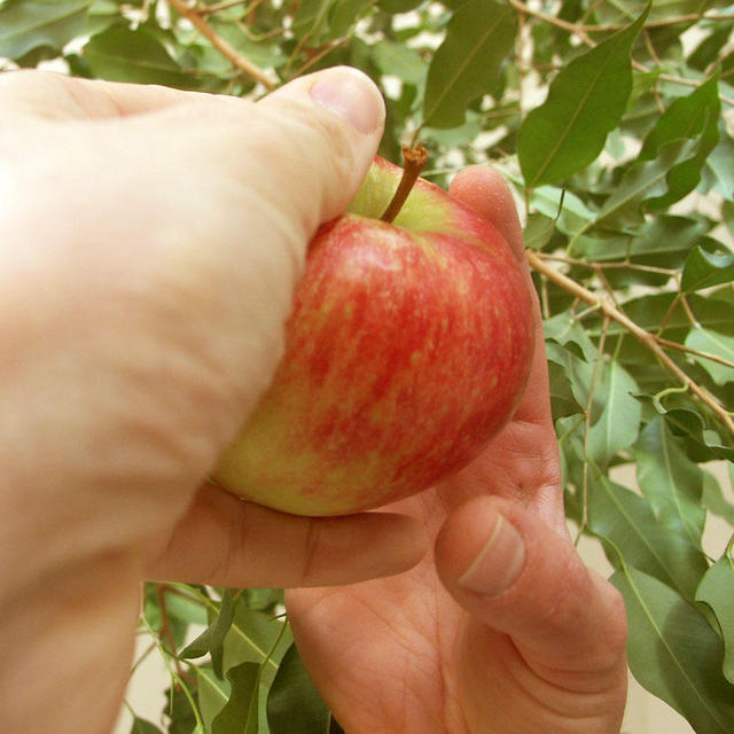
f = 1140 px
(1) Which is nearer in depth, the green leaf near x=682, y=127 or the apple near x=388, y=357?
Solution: apple
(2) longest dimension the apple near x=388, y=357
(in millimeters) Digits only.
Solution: 71
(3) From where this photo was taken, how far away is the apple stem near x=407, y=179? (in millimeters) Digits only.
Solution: 257
